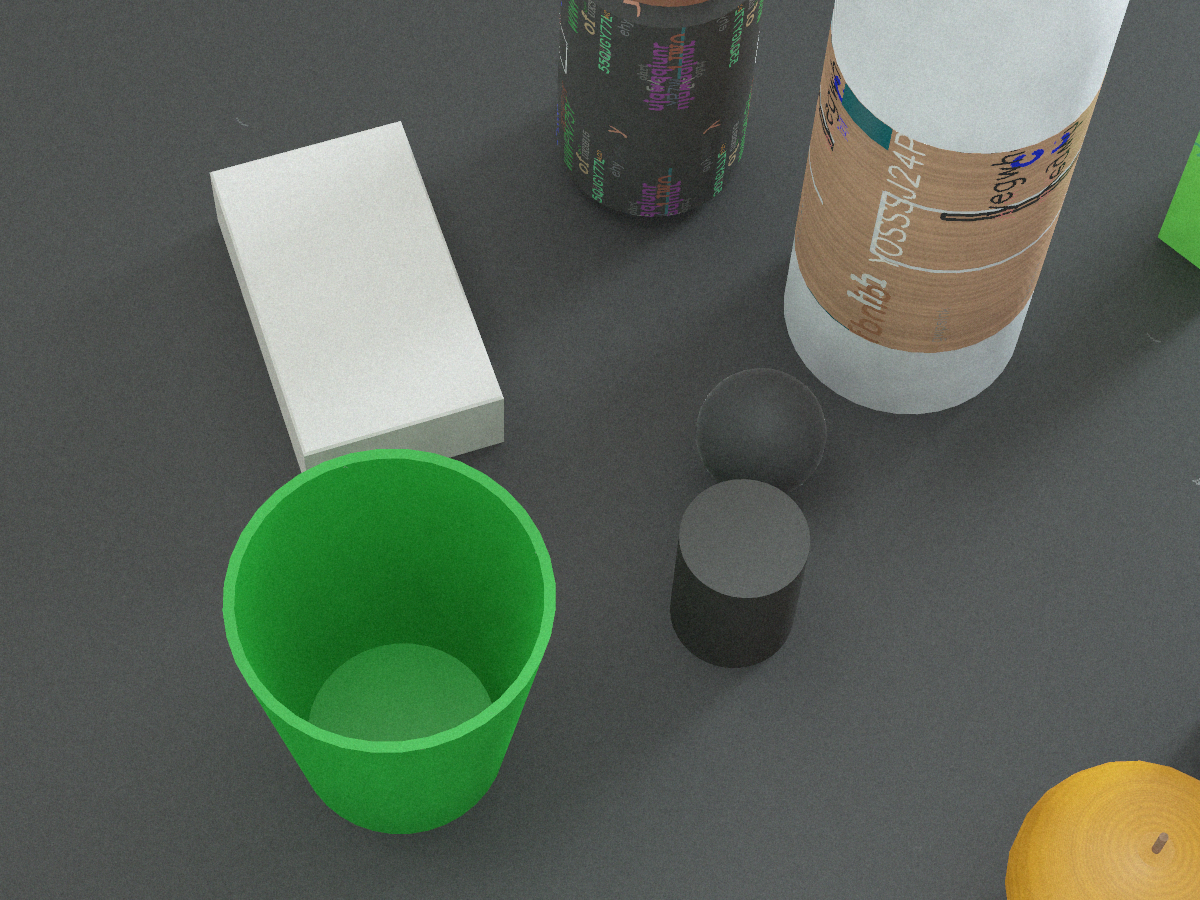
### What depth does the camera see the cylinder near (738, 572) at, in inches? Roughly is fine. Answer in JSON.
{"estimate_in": 32}

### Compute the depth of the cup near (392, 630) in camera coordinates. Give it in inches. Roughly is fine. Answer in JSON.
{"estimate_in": 33}

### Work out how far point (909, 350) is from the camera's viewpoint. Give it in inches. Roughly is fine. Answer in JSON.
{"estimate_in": 34}

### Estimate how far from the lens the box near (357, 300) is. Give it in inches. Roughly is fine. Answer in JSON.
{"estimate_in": 34}

